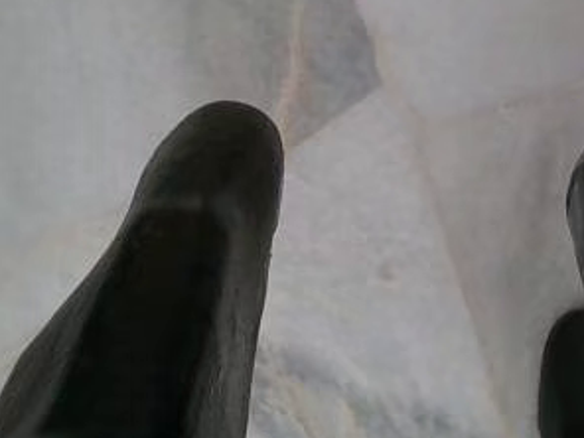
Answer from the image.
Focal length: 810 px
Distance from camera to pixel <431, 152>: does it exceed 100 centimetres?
no
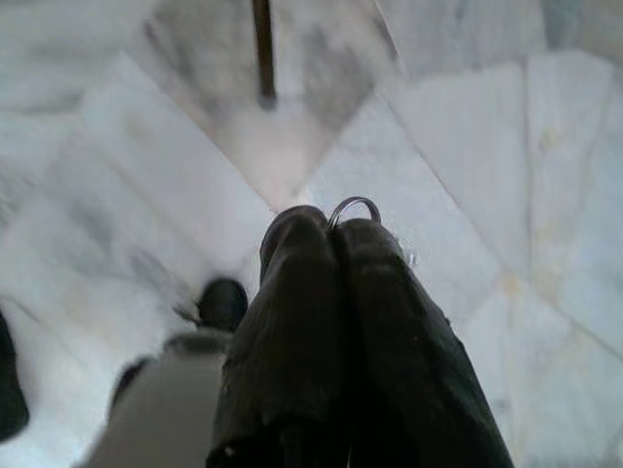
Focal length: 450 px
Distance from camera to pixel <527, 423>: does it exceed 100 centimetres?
no
